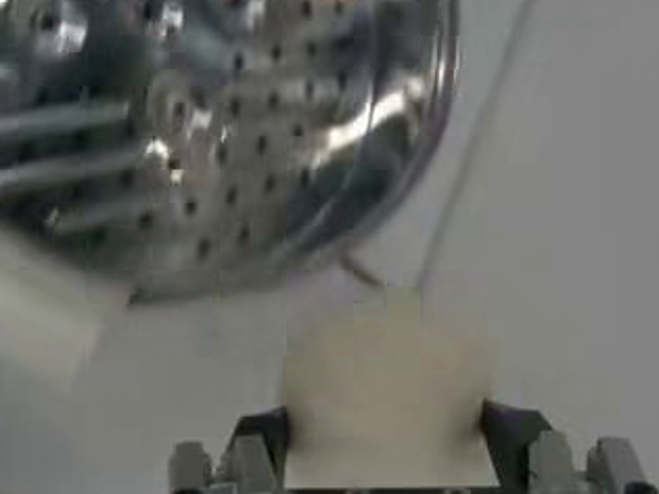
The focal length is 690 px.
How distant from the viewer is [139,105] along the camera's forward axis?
0.354 m

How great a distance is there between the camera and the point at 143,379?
0.484 m

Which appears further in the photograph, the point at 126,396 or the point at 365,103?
the point at 126,396

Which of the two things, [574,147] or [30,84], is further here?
[574,147]

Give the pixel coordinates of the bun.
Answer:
(385, 384)

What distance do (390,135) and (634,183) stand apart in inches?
9.54

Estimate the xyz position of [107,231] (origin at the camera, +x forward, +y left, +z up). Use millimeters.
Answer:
(340, 108, 7)

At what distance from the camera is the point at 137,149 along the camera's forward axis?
1.153ft

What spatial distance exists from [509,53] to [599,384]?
38.4 cm

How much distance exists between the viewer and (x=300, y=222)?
1.213ft

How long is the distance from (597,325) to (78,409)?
359mm

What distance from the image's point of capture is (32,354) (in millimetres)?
276

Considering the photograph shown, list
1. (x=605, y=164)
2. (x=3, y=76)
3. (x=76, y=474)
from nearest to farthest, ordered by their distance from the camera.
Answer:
1. (x=3, y=76)
2. (x=76, y=474)
3. (x=605, y=164)

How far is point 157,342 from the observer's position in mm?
492

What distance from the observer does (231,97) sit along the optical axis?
0.379m

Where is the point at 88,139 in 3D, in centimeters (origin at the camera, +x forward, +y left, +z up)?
(34.0, 11.6, 5.2)

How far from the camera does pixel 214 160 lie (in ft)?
1.220

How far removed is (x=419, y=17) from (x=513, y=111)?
1.014ft
